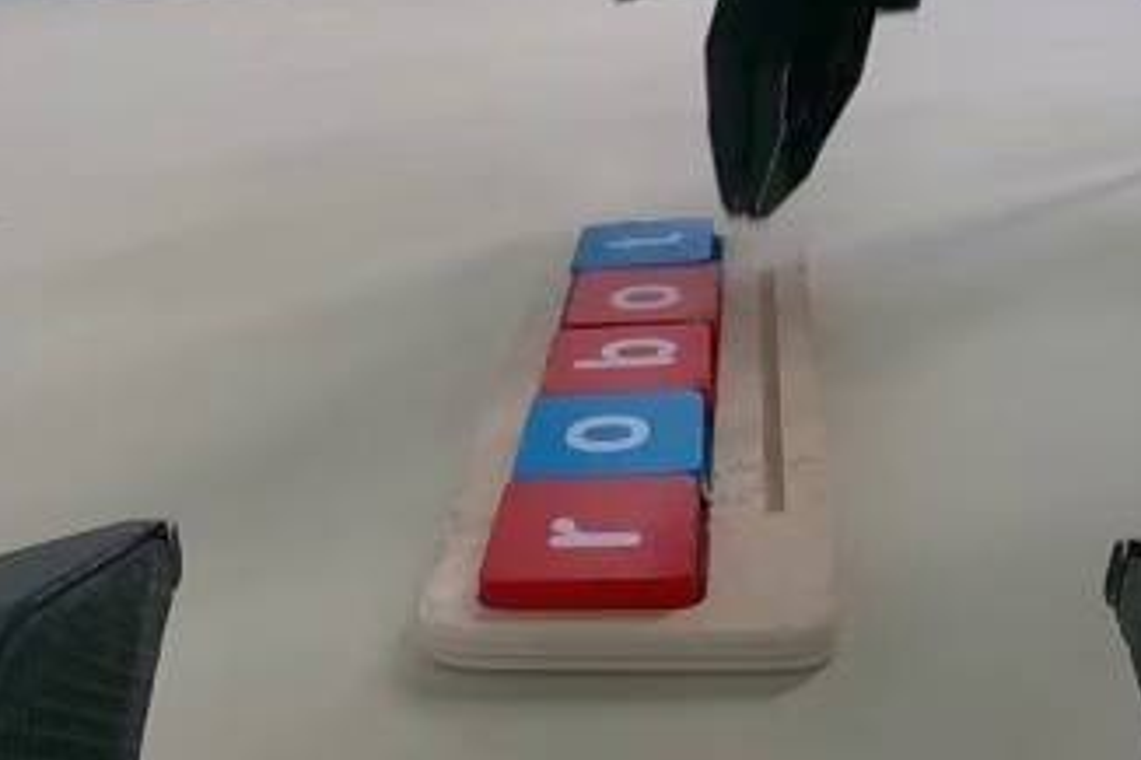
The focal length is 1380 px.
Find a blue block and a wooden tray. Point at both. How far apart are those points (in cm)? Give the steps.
Blue block: at (572, 432), depth ~ 23.7 cm
Wooden tray: at (768, 614), depth ~ 19.5 cm
Difference across the image ~ 3.9 cm
Depth difference = 23.7 - 19.5 = 4.2 cm
Straight-line distance = sqrt(difference across the image**2 + depth difference**2) = sqrt(3.9**2 + 4.2**2) = 5.7 cm
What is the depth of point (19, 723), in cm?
7.1
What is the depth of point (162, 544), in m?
0.099
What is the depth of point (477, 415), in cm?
27.4
